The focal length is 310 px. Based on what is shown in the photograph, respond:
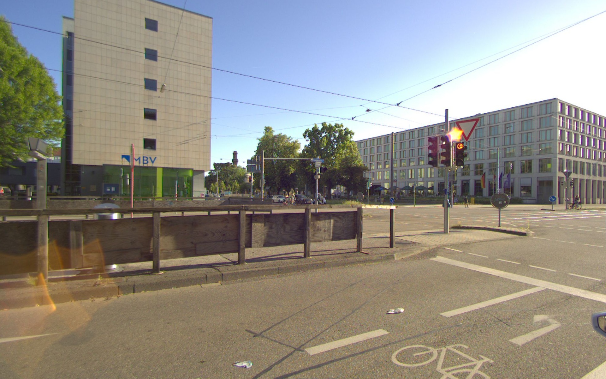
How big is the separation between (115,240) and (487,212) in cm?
2545

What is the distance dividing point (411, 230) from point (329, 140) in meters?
56.5

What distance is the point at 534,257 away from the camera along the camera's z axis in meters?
7.31

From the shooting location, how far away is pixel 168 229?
5.18m

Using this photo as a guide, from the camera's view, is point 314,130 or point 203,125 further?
point 314,130

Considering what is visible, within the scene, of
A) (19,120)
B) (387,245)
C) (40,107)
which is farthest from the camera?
(40,107)

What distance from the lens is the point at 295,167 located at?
74.4 metres

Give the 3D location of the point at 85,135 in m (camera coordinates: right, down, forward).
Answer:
(-23.10, -5.67, 32.68)

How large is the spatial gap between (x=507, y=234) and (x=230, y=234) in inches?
392

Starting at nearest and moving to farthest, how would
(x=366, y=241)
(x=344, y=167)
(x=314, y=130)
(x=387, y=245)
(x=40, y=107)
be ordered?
(x=387, y=245)
(x=366, y=241)
(x=40, y=107)
(x=344, y=167)
(x=314, y=130)

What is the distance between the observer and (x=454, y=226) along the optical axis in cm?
1294

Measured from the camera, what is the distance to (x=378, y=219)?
17084 mm

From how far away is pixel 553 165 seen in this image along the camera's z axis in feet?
229

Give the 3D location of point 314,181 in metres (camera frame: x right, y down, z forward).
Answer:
(2.16, -2.28, 71.18)

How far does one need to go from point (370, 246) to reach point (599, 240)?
8.27 m

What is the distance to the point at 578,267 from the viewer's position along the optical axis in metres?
6.52

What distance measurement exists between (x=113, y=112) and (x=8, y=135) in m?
10.4

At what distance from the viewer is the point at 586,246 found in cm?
899

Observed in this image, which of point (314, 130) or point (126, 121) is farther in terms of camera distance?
point (314, 130)

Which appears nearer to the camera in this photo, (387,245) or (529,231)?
(387,245)

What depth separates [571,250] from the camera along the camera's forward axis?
8.38 meters

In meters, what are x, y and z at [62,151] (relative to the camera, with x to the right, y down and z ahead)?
(-33.34, -5.31, 42.73)

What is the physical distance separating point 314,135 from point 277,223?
198 feet
